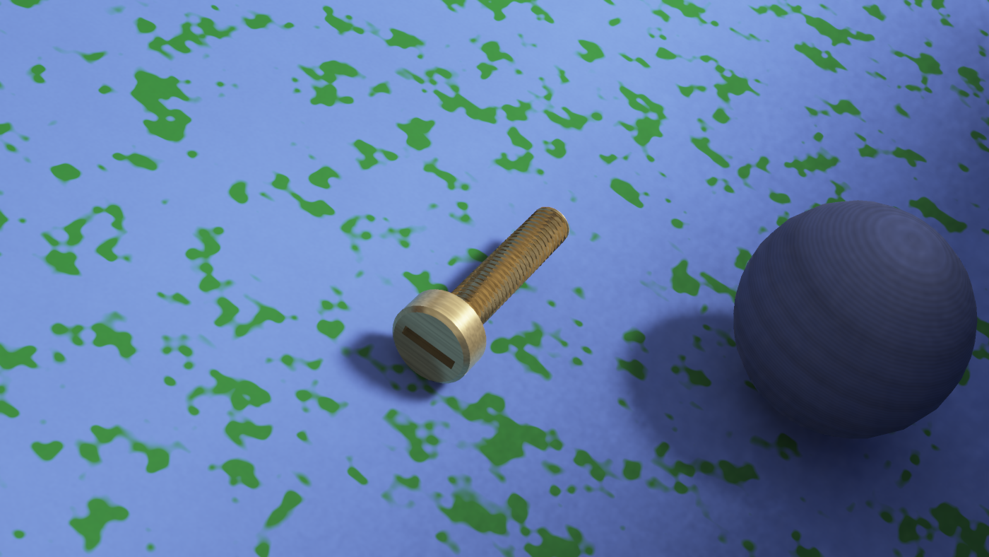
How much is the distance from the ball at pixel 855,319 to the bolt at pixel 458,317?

6.7 cm.

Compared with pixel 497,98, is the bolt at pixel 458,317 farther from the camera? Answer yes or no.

No.

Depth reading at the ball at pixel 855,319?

27.0 cm.

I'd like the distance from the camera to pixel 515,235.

29.2 cm.

